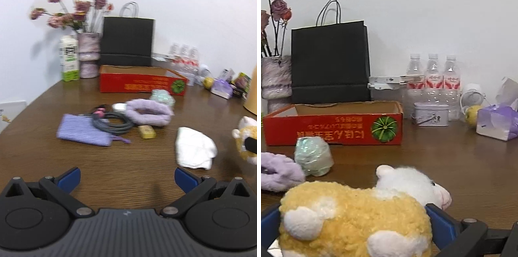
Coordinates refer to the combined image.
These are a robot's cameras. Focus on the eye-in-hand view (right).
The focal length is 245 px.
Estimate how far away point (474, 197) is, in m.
0.31
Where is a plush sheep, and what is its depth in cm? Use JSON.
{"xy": [357, 227], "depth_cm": 11.3}
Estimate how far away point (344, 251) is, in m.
0.11
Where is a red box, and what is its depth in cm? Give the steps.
Position in the image: (334, 126)
Edges: (263, 123), (402, 123)
Apparent size = 402 - 263 = 139 px
Physical size ≈ 32.7 cm
Distance = focal length · physical size / apparent size = 245 · 32.7 / 139 = 57.6 cm
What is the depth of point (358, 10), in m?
0.78
